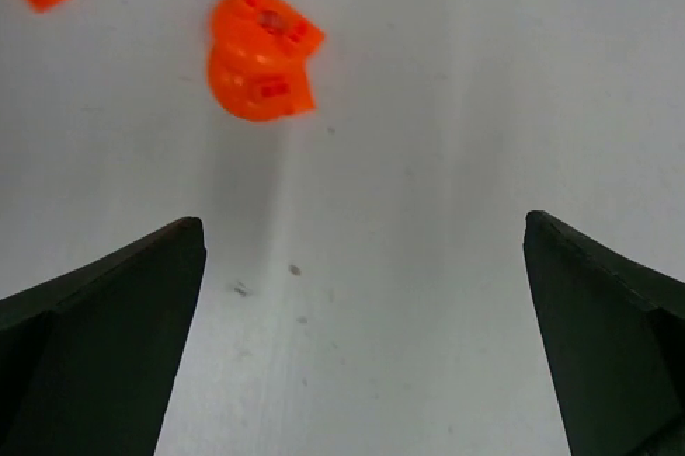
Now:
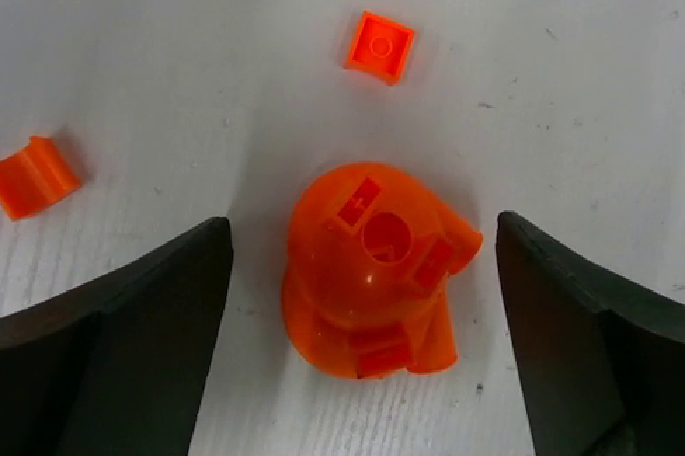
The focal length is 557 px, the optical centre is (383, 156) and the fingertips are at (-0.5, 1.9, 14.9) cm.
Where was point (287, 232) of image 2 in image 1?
[206, 30]
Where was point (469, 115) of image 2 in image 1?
out of view
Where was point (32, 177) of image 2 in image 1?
out of view
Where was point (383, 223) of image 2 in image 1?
[267, 15]
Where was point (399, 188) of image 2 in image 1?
out of view
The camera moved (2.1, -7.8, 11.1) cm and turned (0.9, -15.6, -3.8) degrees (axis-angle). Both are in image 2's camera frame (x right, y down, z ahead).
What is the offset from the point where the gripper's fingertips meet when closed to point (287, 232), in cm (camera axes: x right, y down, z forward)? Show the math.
Same point in image 1: (206, 30)
Lens distortion: small
Corrected for the turn = (206, 30) rotated by (-0.9, 15.6, 3.8) degrees = (371, 39)
Shift in y = 39 − 232 = -193 px
Pixels from centre = 39 − 156 = -117 px
Depth = (focal length × move down − pixels from centre × move ahead) ÷ shift = (557 × (-7.8) − (-117) × 11.1) ÷ (-193) = (-4344.6 − (-1298.7)) ÷ (-193) = -3045.9 ÷ (-193) = 15.8 cm
Right of the camera = (x − centre x) × depth ÷ focal length = (287 − 383) × 15.8 ÷ 557 = -2.7 cm
Down from the camera = (y − centre y) × depth ÷ focal length = (232 − 156) × 15.8 ÷ 557 = 2.2 cm
From the fingertips = (right, down, depth) − fingertips = (-2.7, 2.2, 15.8) − (-0.5, 1.9, 14.9) = (-2.2, 0.3, 0.9) cm
Is that point where the fingertips would close? maybe
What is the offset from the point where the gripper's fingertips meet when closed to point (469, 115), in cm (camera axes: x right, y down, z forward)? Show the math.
Same point in image 1: out of view, so can't triangulate
Estimated depth ≈ 16.6 cm
Right of the camera = (x − centre x) × depth ÷ focal length = (469 − 383) × 16.6 ÷ 557 = 2.6 cm
Down from the camera = (y − centre y) × depth ÷ focal length = (115 − 156) × 16.6 ÷ 557 = -1.2 cm
From the fingertips = (right, down, depth) − fingertips = (2.6, -1.2, 16.6) − (-0.5, 1.9, 14.9) = (3.1, -3.1, 1.7) cm
Is that point where the fingertips would close? no
